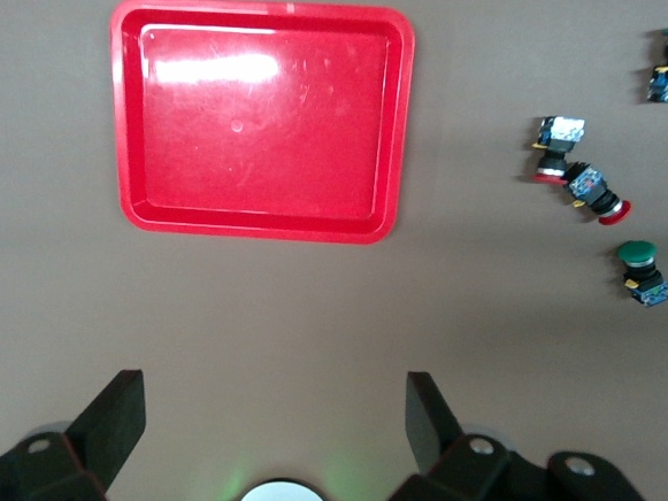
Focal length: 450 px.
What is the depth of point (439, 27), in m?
0.499
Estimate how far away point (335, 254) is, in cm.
58.0
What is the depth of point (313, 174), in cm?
55.0
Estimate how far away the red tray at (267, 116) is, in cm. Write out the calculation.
True span ≈ 33.3 cm
Edge pixels: (115, 112), (405, 127)
Span in pixels = √((405 − 115)² + (127 − 112)²) = 290 px
Depth = focal length × true span / span in pixels = 450 × 33.3 / 290 = 51.7 cm
